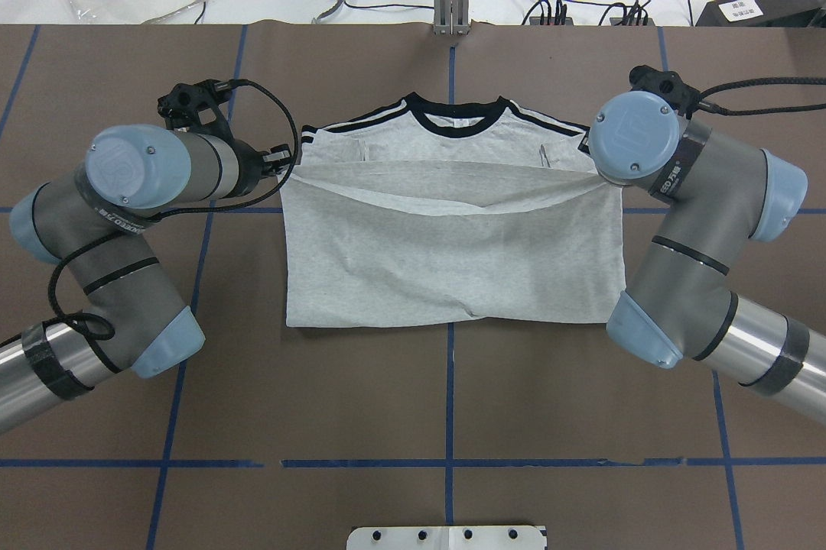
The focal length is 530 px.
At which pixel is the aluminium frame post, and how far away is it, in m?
(450, 17), 0.992 m
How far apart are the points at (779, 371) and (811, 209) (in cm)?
56.3
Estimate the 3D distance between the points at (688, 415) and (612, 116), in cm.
50.9
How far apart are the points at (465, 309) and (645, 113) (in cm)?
43.0
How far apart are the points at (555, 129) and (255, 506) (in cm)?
76.0
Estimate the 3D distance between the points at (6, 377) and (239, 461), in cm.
33.2
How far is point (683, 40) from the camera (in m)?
1.03
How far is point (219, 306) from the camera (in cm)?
83.1
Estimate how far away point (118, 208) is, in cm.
51.4
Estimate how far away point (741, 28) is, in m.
1.05
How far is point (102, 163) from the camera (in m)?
0.48
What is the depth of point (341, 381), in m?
0.79
